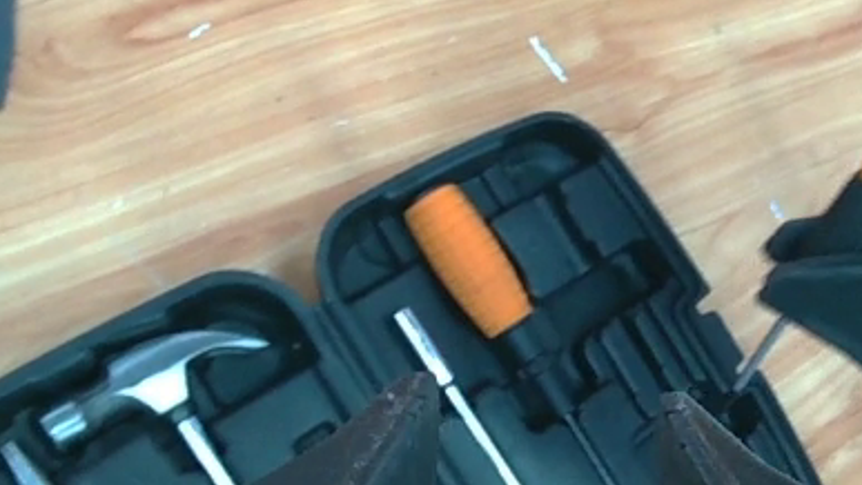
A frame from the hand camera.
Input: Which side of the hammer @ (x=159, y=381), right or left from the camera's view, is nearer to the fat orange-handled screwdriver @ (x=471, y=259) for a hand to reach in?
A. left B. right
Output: B
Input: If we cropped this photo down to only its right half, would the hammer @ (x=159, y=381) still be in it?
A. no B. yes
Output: A
